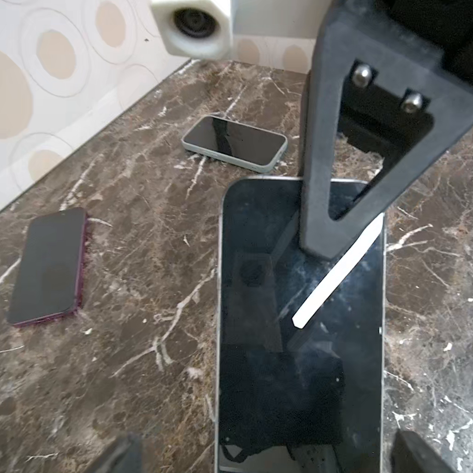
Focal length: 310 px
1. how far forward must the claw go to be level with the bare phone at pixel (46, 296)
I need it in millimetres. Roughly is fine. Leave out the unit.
226
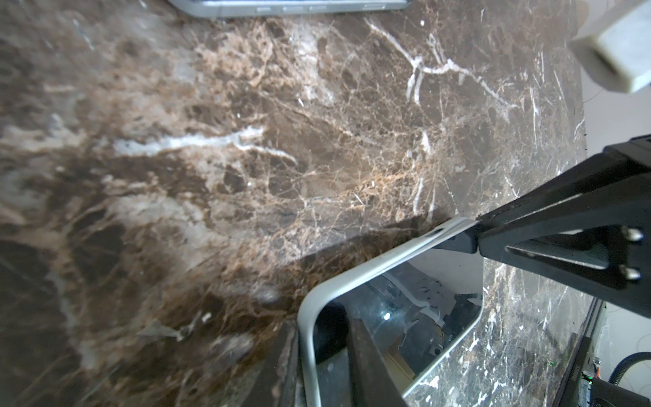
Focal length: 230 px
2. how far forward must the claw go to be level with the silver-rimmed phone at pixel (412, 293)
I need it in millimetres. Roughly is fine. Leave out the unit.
39
